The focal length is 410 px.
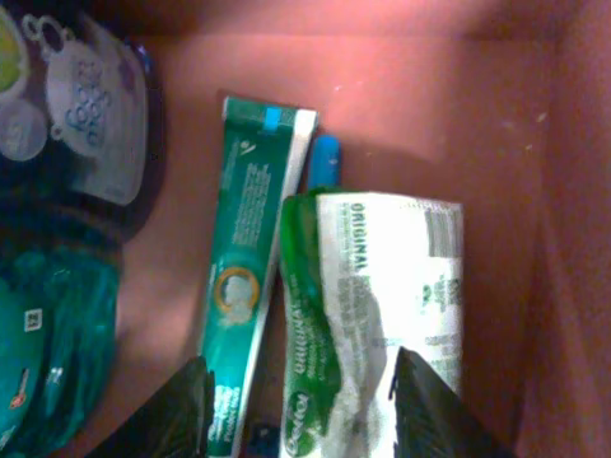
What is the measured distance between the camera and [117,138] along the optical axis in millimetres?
132

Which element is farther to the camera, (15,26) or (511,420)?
(511,420)

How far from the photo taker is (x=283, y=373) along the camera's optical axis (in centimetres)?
15.2

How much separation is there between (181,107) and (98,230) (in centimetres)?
6.0

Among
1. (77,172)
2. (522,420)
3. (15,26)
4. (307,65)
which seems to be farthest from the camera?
(307,65)

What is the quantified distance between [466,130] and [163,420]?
13.2cm

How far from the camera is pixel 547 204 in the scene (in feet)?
0.459

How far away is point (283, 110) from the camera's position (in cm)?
15.4

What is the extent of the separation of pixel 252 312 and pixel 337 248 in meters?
0.049

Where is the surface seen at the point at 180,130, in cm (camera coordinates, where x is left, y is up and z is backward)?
(5.1, 4.0, -16.6)

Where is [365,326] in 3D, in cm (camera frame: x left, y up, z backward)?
(-1.5, -2.5, -10.6)

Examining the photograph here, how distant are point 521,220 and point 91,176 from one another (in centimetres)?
14.0

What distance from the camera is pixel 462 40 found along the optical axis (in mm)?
150

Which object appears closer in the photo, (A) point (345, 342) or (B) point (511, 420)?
(A) point (345, 342)

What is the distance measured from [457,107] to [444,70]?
1.4cm

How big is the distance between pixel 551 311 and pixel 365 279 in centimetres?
6.6

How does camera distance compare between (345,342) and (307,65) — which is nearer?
(345,342)

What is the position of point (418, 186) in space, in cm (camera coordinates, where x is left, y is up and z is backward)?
(-4.0, 1.5, -15.0)

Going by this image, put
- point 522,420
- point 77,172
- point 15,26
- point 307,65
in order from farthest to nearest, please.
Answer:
1. point 307,65
2. point 522,420
3. point 77,172
4. point 15,26

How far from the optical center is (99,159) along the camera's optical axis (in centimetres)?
12.4

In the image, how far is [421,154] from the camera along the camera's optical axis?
0.150 meters

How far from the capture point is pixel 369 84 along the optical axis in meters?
0.155

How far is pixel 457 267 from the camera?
0.121 m
